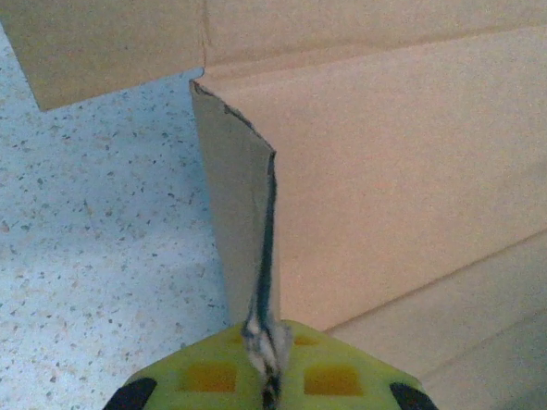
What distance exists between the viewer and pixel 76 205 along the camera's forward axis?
0.196 m

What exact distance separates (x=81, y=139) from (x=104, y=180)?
28 millimetres

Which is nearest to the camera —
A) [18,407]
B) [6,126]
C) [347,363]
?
[347,363]

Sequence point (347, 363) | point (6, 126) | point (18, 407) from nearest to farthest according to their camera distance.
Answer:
point (347, 363)
point (18, 407)
point (6, 126)

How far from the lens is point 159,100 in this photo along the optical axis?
0.732 feet

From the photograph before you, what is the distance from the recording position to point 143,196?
0.681 feet

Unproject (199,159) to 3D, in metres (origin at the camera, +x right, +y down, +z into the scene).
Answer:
(-0.046, -0.028, 0.222)

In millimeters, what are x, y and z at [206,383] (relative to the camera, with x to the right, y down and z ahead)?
(-13, 35, 69)

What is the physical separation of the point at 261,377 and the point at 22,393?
17.2 centimetres

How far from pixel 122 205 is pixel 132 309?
5.9cm

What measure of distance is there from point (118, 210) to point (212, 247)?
5.7 cm

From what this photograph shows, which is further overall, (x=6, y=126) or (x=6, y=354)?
(x=6, y=126)

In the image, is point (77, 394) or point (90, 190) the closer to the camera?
point (77, 394)

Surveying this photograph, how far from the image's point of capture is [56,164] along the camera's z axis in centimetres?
19.8

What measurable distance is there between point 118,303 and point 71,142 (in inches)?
3.75

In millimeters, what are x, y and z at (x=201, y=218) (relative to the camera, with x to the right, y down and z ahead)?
(-43, 8, 214)

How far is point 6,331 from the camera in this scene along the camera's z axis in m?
0.173

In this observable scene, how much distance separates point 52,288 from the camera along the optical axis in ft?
0.601

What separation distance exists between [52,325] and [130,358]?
0.043 metres

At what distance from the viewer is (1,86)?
0.652 ft

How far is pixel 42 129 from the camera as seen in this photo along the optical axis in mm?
200

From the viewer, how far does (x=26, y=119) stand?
198 mm

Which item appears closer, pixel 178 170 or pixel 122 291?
pixel 122 291
